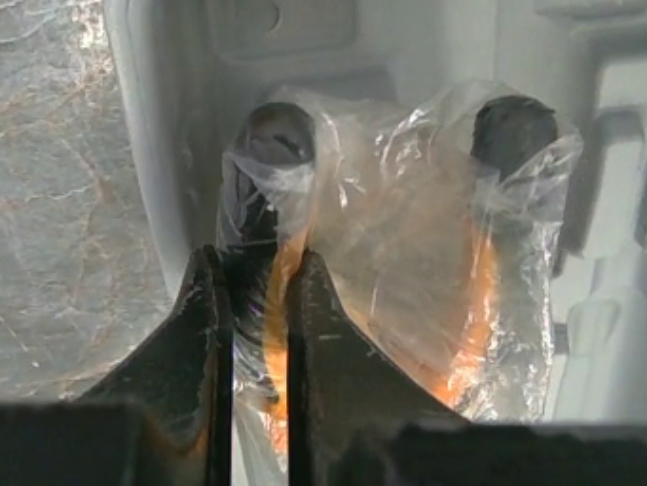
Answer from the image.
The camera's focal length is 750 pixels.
> Determine whether the spot at <414, 152> is located at a distance greater than 30 cm from the camera. Reply YES or NO.
NO
> The spot at <243, 317> or the spot at <302, 369>, which one's closer?
The spot at <302, 369>
> the spot at <583, 392> vs the spot at <124, 188>, which is further away
The spot at <583, 392>
> What depth would a depth sensor at the camera report for the spot at <272, 304>?
13.5 cm
> Find the distance between the spot at <338, 369> and the camera.
9.0 cm
